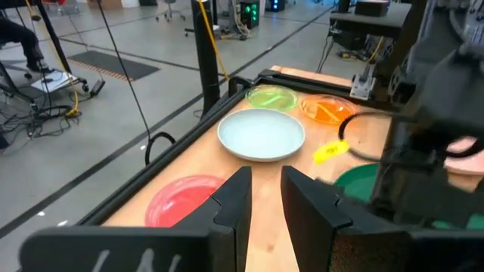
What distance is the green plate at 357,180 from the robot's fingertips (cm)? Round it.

39 cm

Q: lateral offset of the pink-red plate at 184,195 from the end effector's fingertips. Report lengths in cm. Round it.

left 12 cm

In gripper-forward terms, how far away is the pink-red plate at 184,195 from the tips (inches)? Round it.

11 in

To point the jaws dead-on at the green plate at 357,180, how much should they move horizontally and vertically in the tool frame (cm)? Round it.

right 19 cm, then down 17 cm

